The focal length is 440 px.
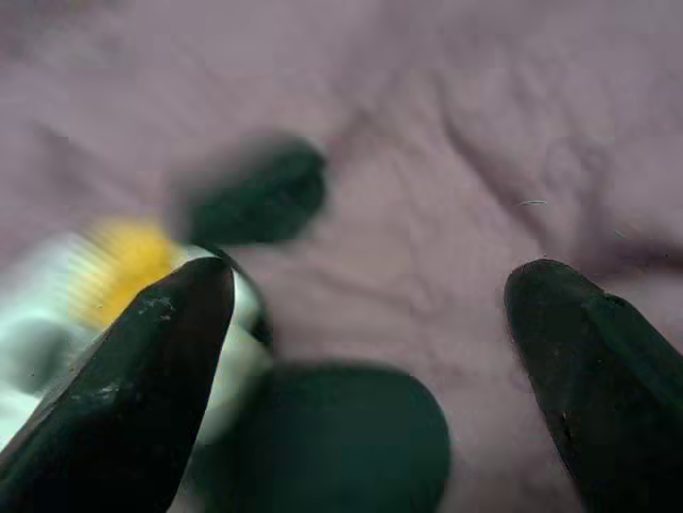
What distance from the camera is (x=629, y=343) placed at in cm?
6.5

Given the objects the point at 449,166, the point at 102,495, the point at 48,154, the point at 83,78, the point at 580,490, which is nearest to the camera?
the point at 102,495

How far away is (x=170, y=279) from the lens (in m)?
0.081

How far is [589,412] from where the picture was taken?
71mm

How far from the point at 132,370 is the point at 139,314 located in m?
0.012

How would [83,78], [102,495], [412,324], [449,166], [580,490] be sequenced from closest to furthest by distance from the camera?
[102,495] < [580,490] < [412,324] < [449,166] < [83,78]

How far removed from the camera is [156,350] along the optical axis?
0.208 feet

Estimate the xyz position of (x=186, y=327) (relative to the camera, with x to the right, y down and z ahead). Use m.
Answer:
(-0.027, 0.012, 0.073)

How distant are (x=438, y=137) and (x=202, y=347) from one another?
12.9cm

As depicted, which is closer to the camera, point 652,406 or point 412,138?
point 652,406

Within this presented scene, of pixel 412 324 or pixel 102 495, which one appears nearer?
pixel 102 495

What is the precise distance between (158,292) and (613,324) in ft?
0.245

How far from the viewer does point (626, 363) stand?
2.47 inches

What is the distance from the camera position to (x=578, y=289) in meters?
0.079

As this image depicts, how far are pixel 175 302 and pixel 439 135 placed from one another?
134 mm

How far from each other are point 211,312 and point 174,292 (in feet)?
0.046

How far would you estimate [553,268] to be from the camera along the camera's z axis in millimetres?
90

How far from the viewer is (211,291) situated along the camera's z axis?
0.087m

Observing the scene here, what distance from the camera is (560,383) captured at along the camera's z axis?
7.9 centimetres

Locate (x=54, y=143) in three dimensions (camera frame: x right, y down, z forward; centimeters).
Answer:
(-14.8, -5.7, 22.0)

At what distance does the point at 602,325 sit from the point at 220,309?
73mm

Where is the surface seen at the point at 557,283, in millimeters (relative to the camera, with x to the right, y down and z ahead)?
(41, 5, 84)
